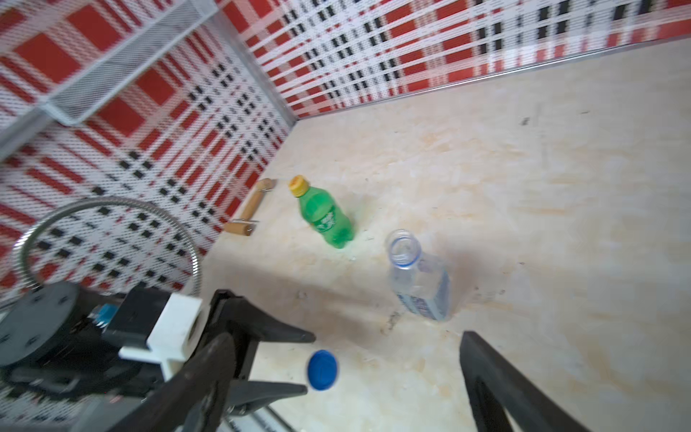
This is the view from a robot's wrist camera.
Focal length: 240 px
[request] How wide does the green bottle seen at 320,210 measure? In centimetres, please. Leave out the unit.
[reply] 5.7
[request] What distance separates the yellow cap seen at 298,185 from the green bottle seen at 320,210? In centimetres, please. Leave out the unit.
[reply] 5.5
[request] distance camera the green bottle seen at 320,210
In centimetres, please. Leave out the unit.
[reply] 40.2
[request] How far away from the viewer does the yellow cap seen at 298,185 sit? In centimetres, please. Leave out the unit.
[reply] 37.6
